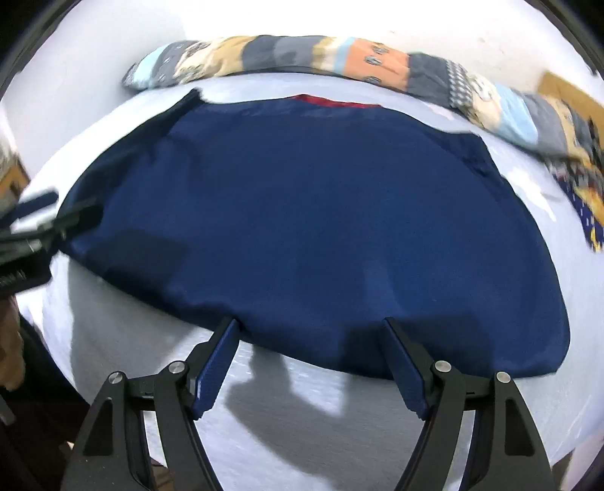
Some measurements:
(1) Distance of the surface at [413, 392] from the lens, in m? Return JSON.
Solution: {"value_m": 0.07}
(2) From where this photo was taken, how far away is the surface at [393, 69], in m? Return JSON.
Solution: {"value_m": 0.41}
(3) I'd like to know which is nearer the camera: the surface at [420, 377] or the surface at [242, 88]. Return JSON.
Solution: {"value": "surface at [420, 377]"}
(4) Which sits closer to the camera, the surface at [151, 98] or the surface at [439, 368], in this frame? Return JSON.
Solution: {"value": "surface at [439, 368]"}
